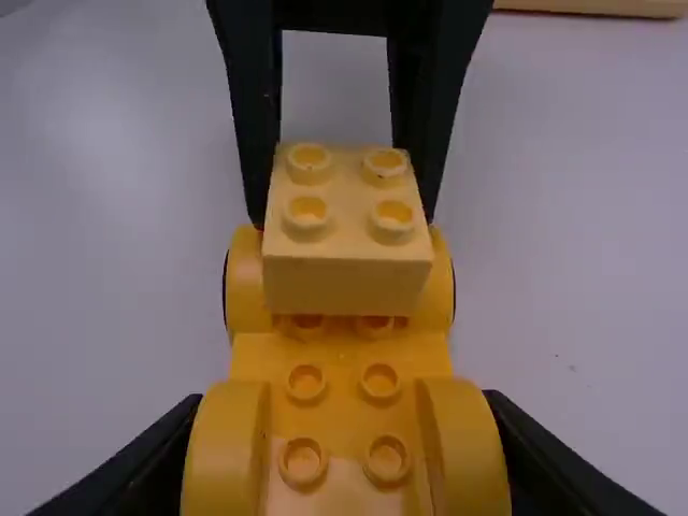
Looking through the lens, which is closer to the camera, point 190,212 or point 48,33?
point 190,212

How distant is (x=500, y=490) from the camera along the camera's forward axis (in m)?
0.07

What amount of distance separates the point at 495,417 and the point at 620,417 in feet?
0.18

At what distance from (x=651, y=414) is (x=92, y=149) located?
9.08 inches

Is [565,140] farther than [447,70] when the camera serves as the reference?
Yes

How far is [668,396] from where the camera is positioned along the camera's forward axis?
0.377 ft

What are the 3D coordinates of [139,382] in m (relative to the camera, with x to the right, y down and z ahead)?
(-0.056, 0.033, 0.115)

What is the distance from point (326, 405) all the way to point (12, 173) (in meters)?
0.17

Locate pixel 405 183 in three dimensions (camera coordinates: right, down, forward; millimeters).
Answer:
(13, -18, 93)

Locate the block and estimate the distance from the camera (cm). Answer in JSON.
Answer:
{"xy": [346, 247], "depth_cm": 8.1}

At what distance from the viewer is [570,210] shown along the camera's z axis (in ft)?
0.55

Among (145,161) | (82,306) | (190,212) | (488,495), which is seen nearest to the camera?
(488,495)

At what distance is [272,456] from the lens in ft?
0.28

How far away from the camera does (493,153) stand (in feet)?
0.64

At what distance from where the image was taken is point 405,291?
88 millimetres

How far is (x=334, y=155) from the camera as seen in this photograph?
0.10 m

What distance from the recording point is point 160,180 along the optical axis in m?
0.17

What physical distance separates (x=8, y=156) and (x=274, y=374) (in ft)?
0.57
